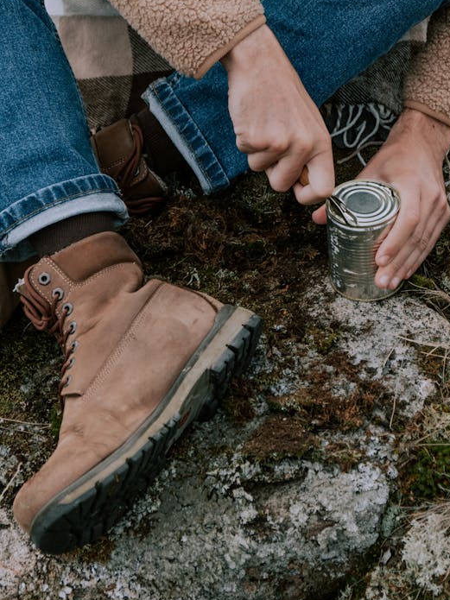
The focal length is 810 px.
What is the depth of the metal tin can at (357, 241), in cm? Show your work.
Opposite edges: (362, 181), (362, 301)
True span ≈ 30.6 cm
Span in pixels = 301 - 181 = 120 px
Depth = focal length * true span / span in pixels = 810 * 30.6 / 120 = 206.6 cm
